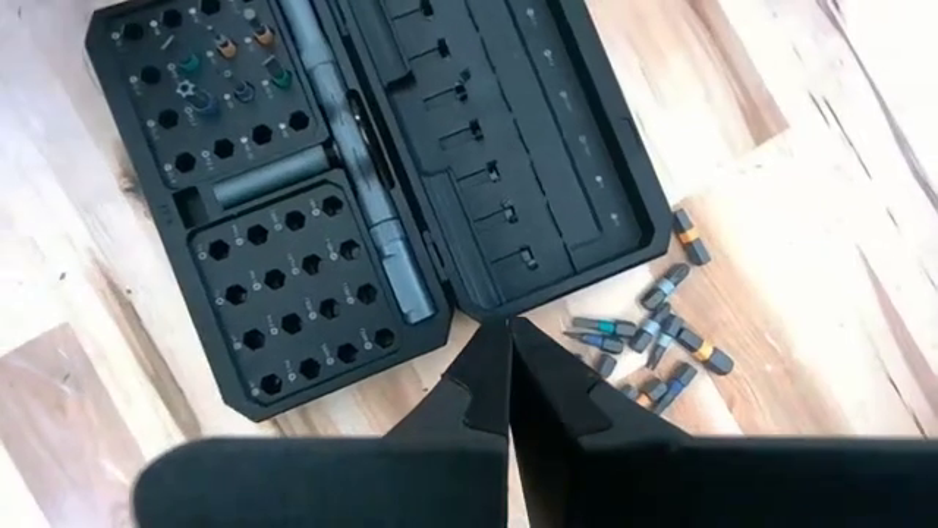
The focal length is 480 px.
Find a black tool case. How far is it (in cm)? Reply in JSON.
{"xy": [509, 156], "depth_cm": 19.1}
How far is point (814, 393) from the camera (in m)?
0.203
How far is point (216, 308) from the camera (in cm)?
17.7
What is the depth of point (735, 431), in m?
0.201
